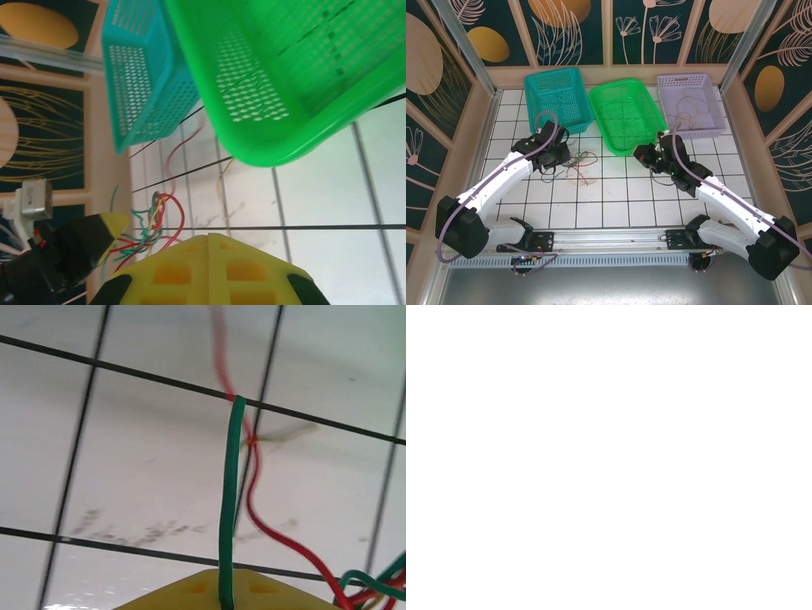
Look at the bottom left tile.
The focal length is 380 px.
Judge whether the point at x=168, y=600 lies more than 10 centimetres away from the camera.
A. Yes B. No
B. No

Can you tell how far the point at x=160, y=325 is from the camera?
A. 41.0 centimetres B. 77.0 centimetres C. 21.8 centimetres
C. 21.8 centimetres

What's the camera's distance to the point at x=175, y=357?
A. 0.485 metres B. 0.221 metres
B. 0.221 metres

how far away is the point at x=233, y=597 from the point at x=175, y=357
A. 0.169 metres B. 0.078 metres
A. 0.169 metres

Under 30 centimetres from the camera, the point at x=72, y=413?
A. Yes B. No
A. Yes

